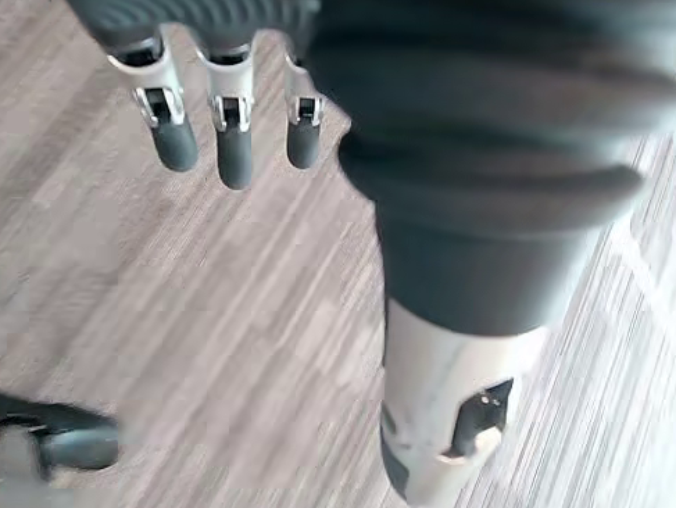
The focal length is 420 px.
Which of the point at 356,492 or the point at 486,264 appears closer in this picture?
the point at 486,264

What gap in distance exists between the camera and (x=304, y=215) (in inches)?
28.09

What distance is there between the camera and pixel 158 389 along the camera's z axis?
0.591 metres

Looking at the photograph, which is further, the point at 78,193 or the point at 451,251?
the point at 78,193

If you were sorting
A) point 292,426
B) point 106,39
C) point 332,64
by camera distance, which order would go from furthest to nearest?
point 292,426 > point 106,39 > point 332,64

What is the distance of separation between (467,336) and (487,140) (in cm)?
3.6

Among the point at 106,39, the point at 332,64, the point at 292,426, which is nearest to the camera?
the point at 332,64

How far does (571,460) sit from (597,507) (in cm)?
26.7

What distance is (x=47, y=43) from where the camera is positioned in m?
0.489

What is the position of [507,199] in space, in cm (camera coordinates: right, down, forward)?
(2.6, -0.8, 6.7)

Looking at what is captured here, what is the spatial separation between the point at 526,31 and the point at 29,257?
1.954 ft

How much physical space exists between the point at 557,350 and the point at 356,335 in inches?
25.26

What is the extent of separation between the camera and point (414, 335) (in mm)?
83

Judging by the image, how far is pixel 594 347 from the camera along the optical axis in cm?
124.0

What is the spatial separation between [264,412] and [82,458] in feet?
0.877

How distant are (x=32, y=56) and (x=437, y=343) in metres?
0.610

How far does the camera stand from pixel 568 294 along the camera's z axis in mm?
87

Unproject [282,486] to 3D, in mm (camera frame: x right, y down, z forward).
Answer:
(-97, 402, 720)

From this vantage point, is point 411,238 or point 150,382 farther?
point 150,382

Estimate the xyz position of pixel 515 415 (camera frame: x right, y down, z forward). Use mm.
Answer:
(425, 390, 1049)

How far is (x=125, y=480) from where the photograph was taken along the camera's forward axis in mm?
569

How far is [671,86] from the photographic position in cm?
7.9

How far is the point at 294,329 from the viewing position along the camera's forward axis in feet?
2.343
